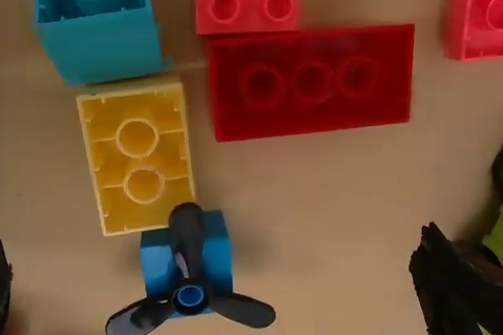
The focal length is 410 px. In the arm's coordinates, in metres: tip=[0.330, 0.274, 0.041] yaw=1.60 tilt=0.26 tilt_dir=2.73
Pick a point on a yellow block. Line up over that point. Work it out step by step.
Yellow block: pixel (134, 122)
Going straight down, the gripper lands at: (189, 182)
Error right in the image ≈ -0.017 m
Error up in the image ≈ 0.022 m
Image right, in the arm's axes = (cos(yaw), sin(yaw)) = (cos(1.60), sin(1.60)) = (-0.029, 1.000)
Image up, in the arm's axes = (-sin(yaw), cos(yaw)) = (-1.000, -0.029)
Move = error right · image right + error up · image up = -0.017 · (-0.029, 1.000) + 0.022 · (-1.000, -0.029) = (-0.022, -0.018) m
New position = tip + move = (0.330, 0.274) + (-0.022, -0.018) = (0.308, 0.256) m
Length of the move = √((-0.022)² + (-0.018)²) = 0.028 m
Lined up already (within 0.02 m)? 0.028 ≥ 0.02, so no
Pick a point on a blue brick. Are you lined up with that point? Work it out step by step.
Blue brick: pixel (97, 30)
Going straight down, the gripper lands at: (189, 182)
Error right in the image ≈ -0.025 m
Error up in the image ≈ 0.052 m
Image right, in the arm's axes = (cos(yaw), sin(yaw)) = (cos(1.60), sin(1.60)) = (-0.029, 1.000)
Image up, in the arm's axes = (-sin(yaw), cos(yaw)) = (-1.000, -0.029)
Move = error right · image right + error up · image up = -0.025 · (-0.029, 1.000) + 0.052 · (-1.000, -0.029) = (-0.051, -0.027) m
New position = tip + move = (0.330, 0.274) + (-0.051, -0.027) = (0.279, 0.247) m
Length of the move = √((-0.051)² + (-0.027)²) = 0.058 m
Lined up (within 0.02 m)? 0.058 ≥ 0.02, so no
